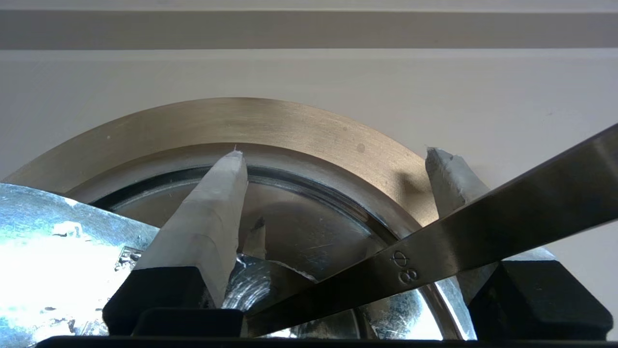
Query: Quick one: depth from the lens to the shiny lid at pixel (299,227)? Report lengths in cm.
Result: 15.9 centimetres.
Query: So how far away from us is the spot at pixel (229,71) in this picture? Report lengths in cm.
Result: Its depth is about 19.9 centimetres.
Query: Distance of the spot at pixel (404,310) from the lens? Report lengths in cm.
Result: 13.9 centimetres from the camera.
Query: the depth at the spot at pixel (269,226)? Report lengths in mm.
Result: Approximately 158 millimetres.
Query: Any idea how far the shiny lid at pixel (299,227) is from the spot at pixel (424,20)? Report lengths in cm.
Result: approx 14.7 centimetres
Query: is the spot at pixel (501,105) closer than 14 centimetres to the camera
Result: No.
